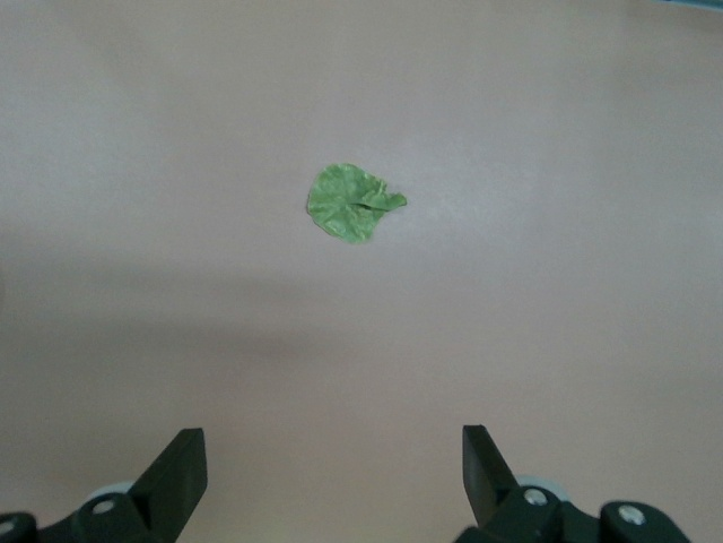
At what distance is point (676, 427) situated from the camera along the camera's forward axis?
676 millimetres

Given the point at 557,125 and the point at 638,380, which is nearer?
the point at 557,125

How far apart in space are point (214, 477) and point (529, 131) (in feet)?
2.267

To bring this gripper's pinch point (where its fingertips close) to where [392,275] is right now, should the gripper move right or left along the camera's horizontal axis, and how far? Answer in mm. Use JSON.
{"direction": "right", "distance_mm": 52}

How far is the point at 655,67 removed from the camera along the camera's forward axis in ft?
2.012

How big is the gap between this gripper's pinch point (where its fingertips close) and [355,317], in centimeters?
47.7

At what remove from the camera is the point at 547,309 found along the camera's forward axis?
649 millimetres

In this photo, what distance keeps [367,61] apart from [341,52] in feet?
0.123

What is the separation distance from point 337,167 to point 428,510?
542mm

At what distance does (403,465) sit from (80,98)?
702mm

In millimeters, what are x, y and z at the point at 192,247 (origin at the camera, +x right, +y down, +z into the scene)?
(-244, -37, 621)

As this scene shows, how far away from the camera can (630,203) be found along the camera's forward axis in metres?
0.635

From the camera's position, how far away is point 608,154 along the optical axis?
625 millimetres

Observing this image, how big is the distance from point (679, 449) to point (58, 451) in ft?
3.132

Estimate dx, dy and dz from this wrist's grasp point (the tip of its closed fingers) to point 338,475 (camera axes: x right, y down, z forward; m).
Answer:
(-0.029, 0.251, 0.505)

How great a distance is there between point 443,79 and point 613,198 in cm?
30.2

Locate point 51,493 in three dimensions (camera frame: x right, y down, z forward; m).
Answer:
(-0.472, 0.332, 0.654)

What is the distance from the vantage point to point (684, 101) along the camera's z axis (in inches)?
24.40

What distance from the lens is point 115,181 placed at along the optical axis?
60.7 centimetres

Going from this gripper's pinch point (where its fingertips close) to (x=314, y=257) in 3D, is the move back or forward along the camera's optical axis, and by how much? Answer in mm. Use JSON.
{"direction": "forward", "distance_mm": 464}

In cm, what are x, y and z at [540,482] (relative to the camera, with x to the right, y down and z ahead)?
(27.6, 32.7, 67.9)

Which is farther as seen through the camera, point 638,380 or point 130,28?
point 638,380

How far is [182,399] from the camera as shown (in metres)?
0.645

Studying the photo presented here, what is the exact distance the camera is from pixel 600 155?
625 mm

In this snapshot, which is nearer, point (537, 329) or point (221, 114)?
point (221, 114)
